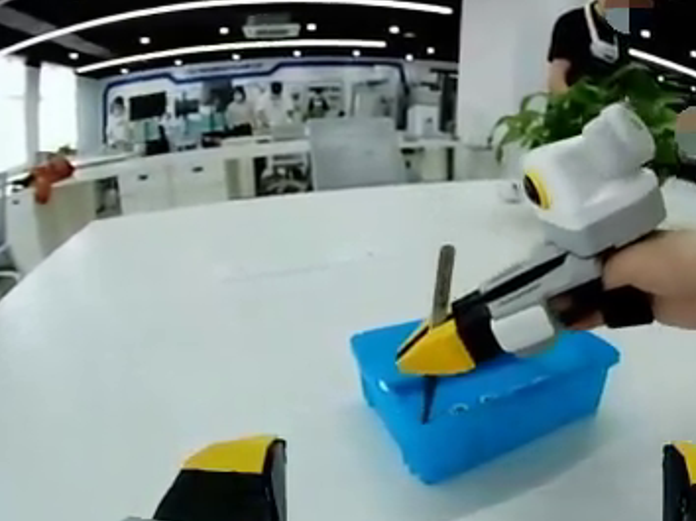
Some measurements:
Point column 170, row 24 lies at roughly 4.7 metres from the camera.
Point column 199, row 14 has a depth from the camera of 4.5 metres.
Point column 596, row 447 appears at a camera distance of 0.2 metres.
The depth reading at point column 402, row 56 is 4.8 metres.
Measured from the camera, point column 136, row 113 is 4.7 metres away.
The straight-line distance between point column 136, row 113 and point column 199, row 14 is 1.4 metres.
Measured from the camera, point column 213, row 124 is 5.0 metres away.
